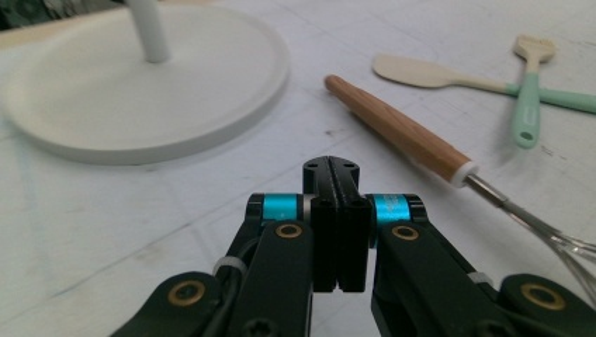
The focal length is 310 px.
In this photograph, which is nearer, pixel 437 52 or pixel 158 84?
pixel 158 84

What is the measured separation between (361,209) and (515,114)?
191 mm

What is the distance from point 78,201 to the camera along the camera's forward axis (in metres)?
0.166

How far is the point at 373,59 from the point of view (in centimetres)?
27.1

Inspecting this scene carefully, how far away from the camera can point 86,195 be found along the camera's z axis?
6.62 inches

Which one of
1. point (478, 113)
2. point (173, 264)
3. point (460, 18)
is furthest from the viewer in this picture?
point (460, 18)

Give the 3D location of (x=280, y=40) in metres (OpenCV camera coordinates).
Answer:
(-0.016, -0.112, 0.267)

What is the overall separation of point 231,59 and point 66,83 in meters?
0.118

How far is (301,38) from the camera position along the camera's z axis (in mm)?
293

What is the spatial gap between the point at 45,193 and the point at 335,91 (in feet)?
0.621

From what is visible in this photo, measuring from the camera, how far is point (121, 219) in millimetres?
159

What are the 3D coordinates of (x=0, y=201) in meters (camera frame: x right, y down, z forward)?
(-0.161, 0.018, 0.164)

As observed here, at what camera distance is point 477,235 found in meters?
0.159

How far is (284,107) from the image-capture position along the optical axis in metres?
0.223

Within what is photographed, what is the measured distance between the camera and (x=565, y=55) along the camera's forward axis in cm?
28.8

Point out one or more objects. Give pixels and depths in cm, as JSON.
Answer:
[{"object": "whisk handle", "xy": [401, 131], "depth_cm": 18.3}]

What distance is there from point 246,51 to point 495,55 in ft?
0.754

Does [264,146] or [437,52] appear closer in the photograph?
[264,146]
